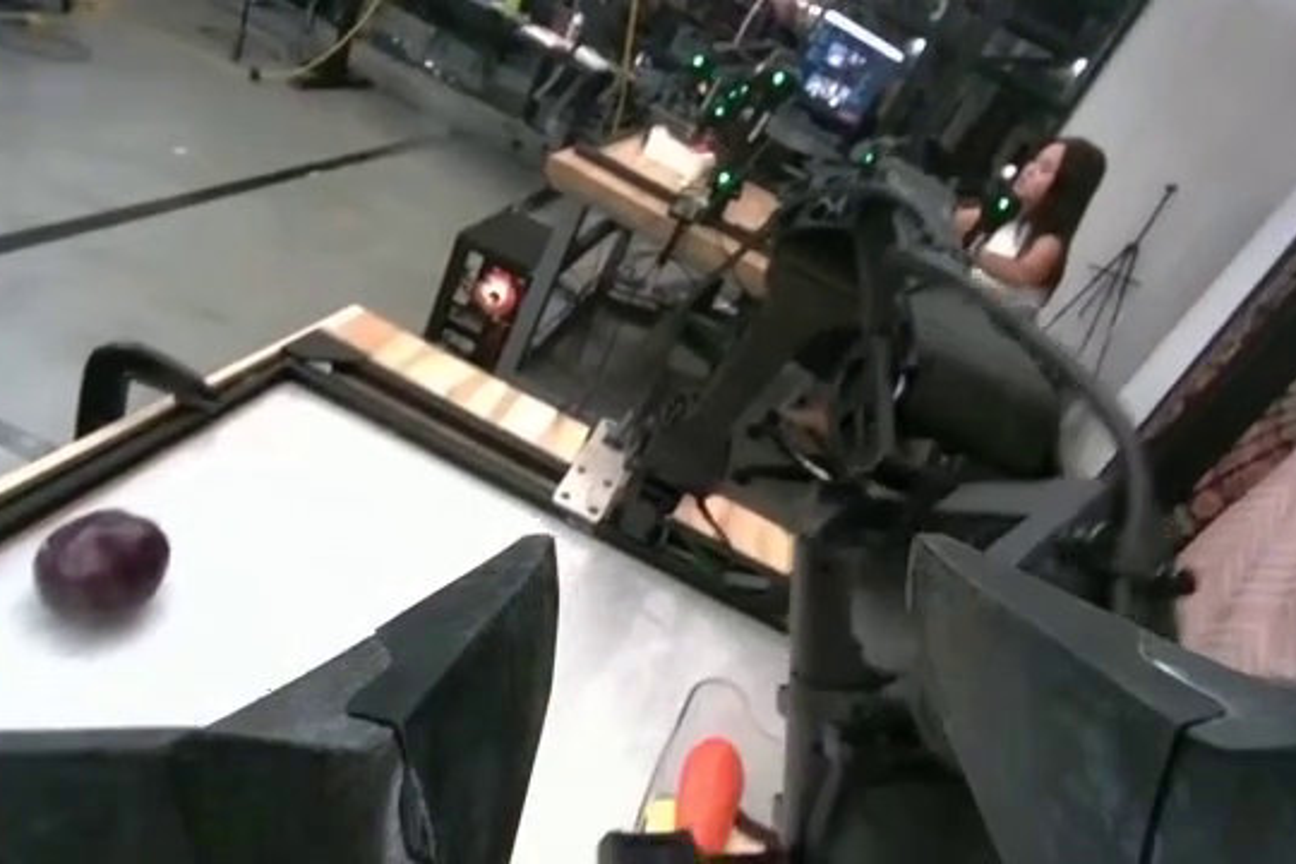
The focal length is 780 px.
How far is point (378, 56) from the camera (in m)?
4.732
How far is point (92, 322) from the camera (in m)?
1.987
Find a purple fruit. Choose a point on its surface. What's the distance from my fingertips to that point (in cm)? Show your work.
Where the fingertips would meet: at (734, 576), depth ≈ 11.0 cm
Purple fruit: at (102, 560), depth ≈ 44.9 cm
Ahead = object depth - fingertip depth = 44.9 - 11.0 = 33.9 cm
Right of the fingertips ≈ -33.8 cm
Down from the fingertips ≈ 5.1 cm
Distance = √(ahead² + right² + down²) = √(33.9² + (-33.8)² + 5.1²) = 48.1 cm
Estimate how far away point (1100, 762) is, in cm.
6.6
